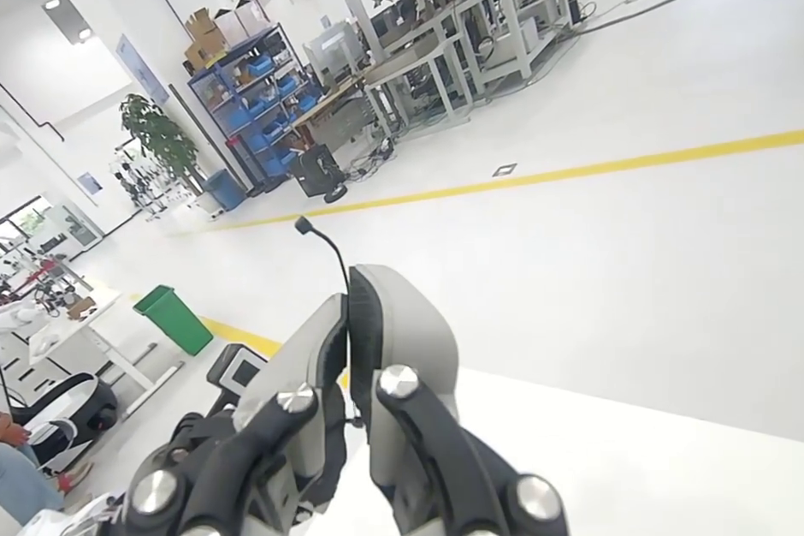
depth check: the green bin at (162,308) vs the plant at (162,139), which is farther plant
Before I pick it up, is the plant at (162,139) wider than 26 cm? yes
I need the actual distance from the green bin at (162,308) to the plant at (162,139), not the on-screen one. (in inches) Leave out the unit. 147.6
